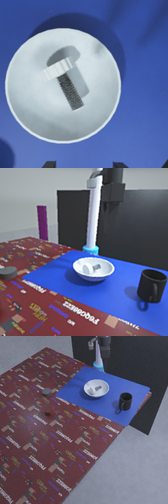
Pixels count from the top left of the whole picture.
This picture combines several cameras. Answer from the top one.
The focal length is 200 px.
**Question:** How would you describe where the bolt is, relative to the fingers, on all three gripper axes?
A) 19 millimetres left; 59 millimetres up; 119 millimetres forward
B) 19 millimetres left; 59 millimetres down; 119 millimetres forward
**Answer:** A

